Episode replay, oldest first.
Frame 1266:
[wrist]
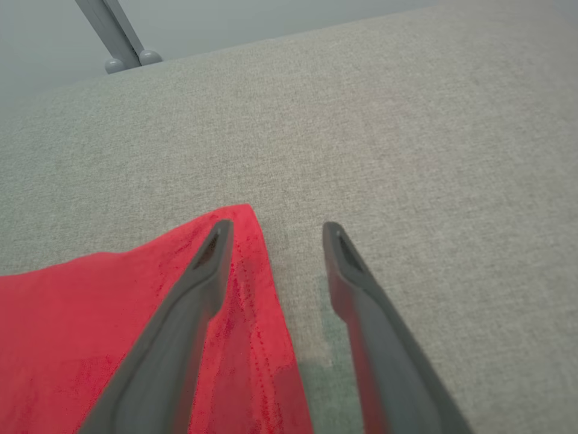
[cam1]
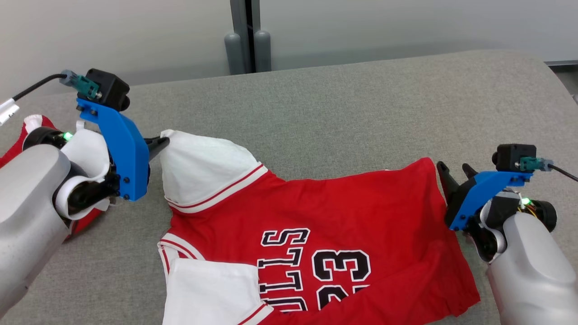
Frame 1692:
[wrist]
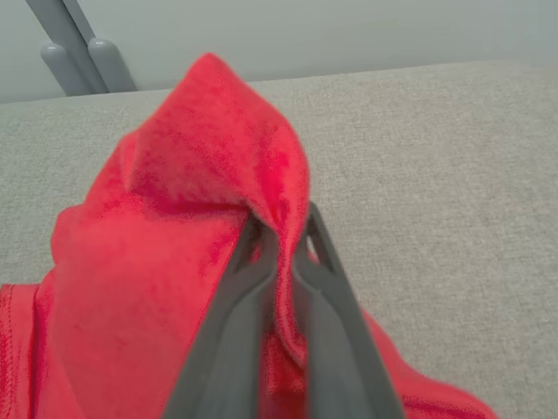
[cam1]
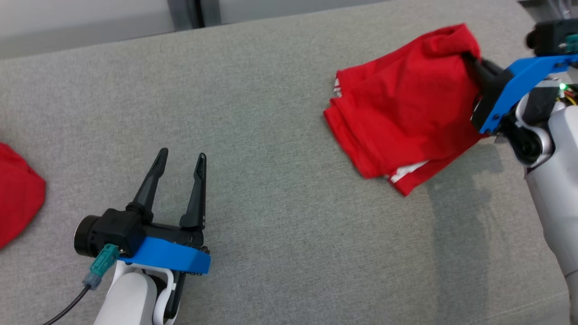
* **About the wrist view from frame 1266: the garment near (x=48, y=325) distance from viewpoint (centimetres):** 14.1
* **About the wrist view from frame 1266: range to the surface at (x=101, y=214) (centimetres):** 18.8
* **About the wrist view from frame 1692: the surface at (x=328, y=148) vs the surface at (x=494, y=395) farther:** surface at (x=328, y=148)
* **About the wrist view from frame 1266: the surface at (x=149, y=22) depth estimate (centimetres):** 49.6
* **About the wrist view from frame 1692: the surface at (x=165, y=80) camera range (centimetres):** 63.8
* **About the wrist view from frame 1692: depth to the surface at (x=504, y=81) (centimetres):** 31.7
